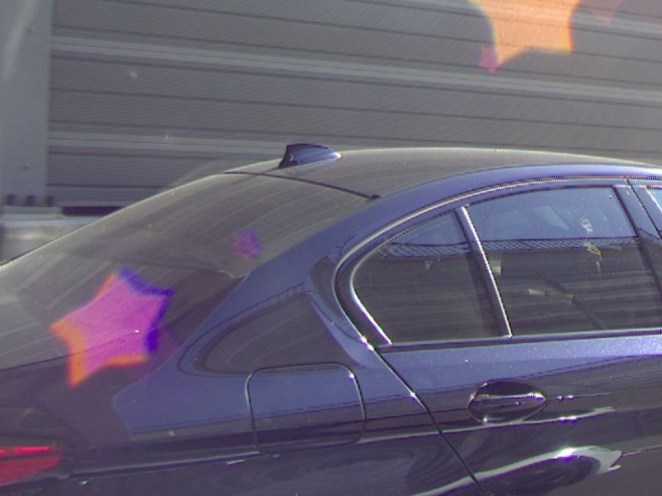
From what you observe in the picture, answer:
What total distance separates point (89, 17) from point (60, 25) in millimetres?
170

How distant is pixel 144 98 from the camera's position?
5536 mm

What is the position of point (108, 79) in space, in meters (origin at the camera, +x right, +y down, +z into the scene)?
(-1.23, -0.90, 5.40)

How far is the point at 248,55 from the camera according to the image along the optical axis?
18.8ft

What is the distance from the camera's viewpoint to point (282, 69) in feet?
19.2

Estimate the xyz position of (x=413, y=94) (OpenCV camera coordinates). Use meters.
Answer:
(0.54, -0.97, 6.34)

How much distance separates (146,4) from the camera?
5434 mm

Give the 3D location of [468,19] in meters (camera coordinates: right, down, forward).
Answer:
(0.94, -1.49, 6.49)

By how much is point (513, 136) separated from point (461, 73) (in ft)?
1.98

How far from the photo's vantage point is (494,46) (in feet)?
21.7

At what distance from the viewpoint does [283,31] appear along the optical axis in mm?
5858

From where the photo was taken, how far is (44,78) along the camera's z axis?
5.24 metres

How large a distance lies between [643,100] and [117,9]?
3.98 metres

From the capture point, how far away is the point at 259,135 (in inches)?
231

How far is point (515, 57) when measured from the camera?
6.66 meters
